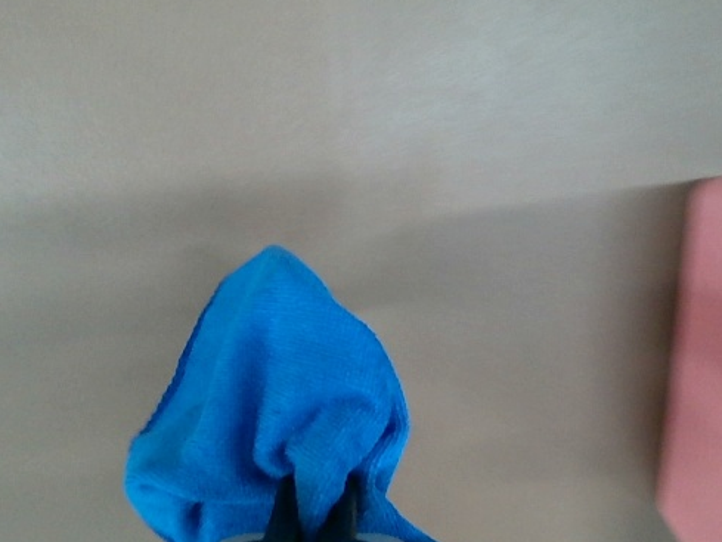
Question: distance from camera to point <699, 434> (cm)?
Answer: 30.6 cm

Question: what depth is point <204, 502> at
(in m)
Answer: 0.139 m

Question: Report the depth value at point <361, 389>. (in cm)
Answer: 13.7 cm

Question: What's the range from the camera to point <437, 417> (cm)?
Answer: 34.7 cm

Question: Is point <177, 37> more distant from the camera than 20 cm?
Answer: yes

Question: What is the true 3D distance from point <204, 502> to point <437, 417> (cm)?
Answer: 22.8 cm

